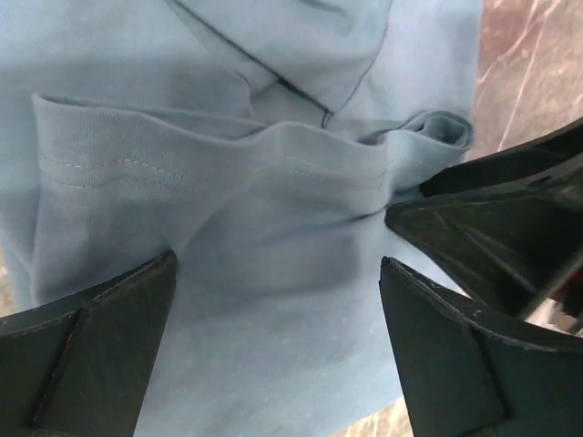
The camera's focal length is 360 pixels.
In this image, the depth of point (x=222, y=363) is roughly 16.6 centimeters.
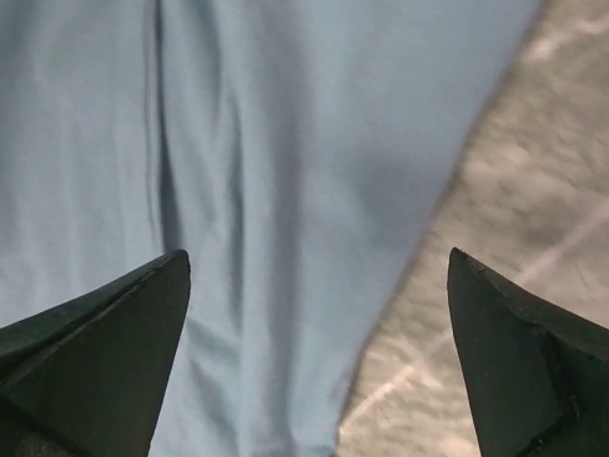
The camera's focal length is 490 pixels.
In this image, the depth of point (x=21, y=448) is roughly 7.5 centimeters.
